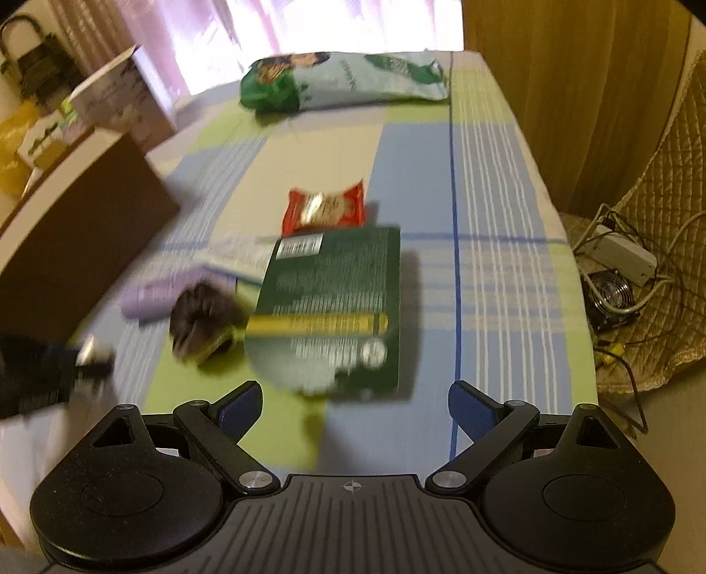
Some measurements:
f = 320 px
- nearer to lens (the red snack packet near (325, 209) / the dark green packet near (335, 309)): The dark green packet
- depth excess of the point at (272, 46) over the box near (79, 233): 86.4cm
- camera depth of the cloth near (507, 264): 21.8cm
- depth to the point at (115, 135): 28.7cm
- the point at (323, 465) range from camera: 17.5cm
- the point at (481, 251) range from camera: 22.8cm
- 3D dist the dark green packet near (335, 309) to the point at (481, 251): 11.9cm
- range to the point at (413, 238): 24.6cm
